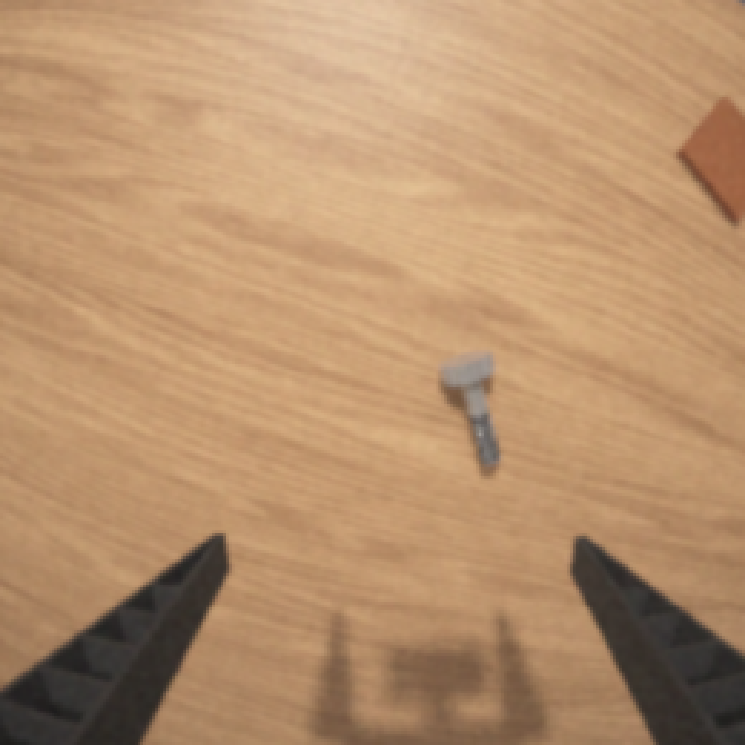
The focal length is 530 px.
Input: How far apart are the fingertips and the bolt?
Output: 0.159 meters
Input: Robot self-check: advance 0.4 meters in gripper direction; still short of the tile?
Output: no
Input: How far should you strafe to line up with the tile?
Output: 0.203 meters to the right
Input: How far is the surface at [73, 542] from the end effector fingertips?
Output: 0.303 meters
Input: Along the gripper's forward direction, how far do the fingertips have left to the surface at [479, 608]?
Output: 0.177 meters
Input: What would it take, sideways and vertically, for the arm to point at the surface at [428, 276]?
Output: 0.015 meters to the right, 0.069 meters up
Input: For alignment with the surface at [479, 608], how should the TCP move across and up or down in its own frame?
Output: 0.052 meters to the right, 0.143 meters down
